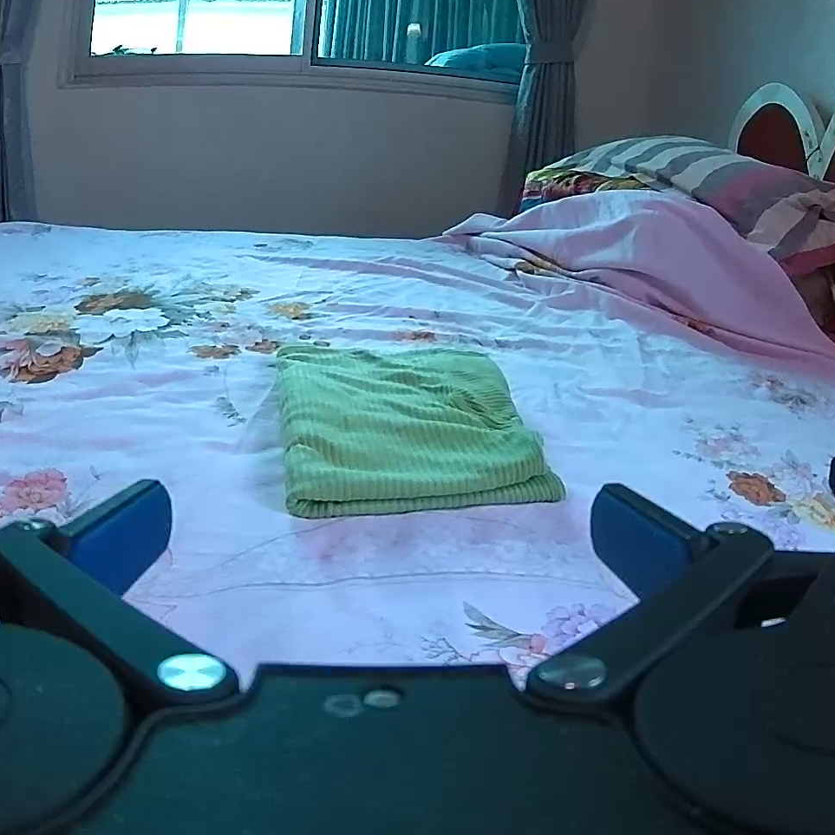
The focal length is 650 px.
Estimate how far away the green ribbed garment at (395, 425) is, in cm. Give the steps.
True size ≈ 21.2 cm
Edge pixels: (280, 432), (521, 419)
Size in pixels = √((521 - 280)² + (432 - 419)²) = 241 px
Depth = focal length × true size / size in pixels = 650 × 21.2 / 241 = 57.2 cm
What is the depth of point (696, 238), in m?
0.978
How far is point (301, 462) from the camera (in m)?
0.479
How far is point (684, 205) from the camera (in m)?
1.000
